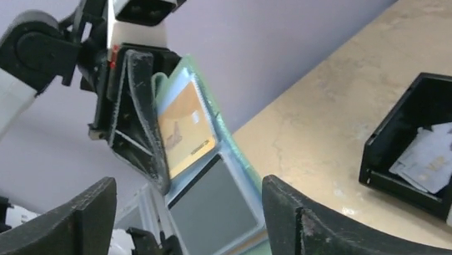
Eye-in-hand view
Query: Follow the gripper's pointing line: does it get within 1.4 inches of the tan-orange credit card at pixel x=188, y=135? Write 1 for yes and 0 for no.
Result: 0
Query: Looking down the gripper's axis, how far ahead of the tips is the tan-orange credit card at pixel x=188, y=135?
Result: 3.2 inches
